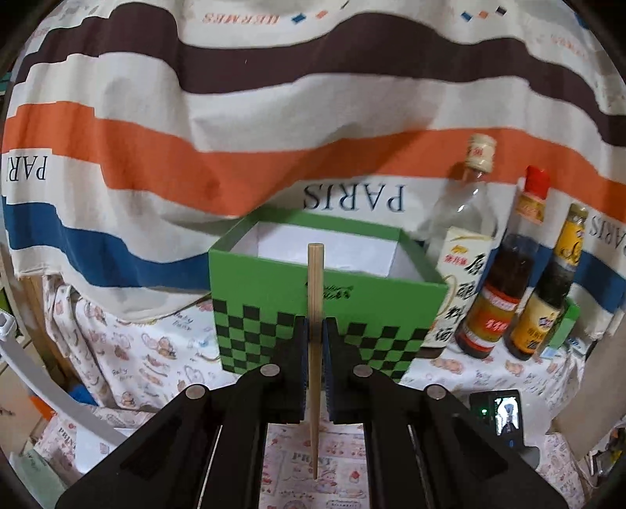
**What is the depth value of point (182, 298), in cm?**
27.4 centimetres

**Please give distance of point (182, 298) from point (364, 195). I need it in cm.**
26.2 centimetres

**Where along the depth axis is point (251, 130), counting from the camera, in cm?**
17.8 centimetres

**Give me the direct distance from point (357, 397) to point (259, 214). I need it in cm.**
24.1 centimetres

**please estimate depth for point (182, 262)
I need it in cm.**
23.2 centimetres

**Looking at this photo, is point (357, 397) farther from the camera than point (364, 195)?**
no

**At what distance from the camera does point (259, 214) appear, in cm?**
27.5 centimetres

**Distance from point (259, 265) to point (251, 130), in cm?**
11.7 centimetres

